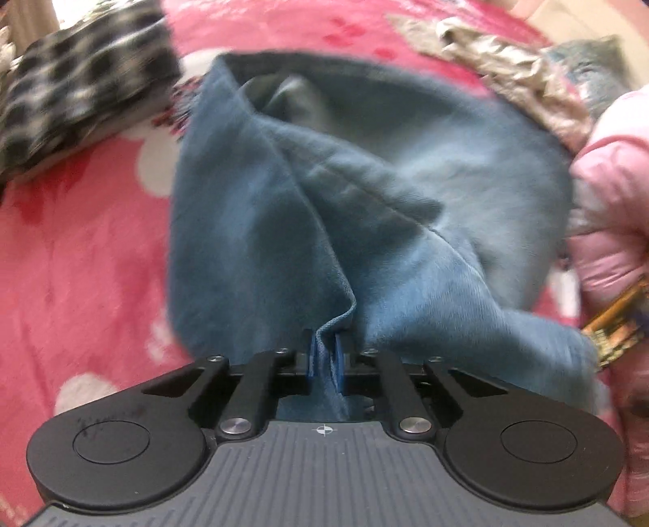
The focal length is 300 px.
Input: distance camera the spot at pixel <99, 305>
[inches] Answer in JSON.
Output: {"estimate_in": 8}
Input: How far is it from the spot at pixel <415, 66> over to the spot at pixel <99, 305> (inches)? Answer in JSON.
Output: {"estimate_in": 20}
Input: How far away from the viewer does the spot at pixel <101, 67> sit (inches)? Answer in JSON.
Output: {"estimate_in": 8}
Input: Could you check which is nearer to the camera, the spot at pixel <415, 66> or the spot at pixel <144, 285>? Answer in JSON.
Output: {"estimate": "spot at pixel <144, 285>"}
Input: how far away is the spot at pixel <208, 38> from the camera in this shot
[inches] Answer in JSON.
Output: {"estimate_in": 13}
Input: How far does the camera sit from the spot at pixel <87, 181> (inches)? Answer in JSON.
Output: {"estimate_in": 9}
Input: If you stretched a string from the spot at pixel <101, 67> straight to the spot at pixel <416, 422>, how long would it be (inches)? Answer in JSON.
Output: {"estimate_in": 16}
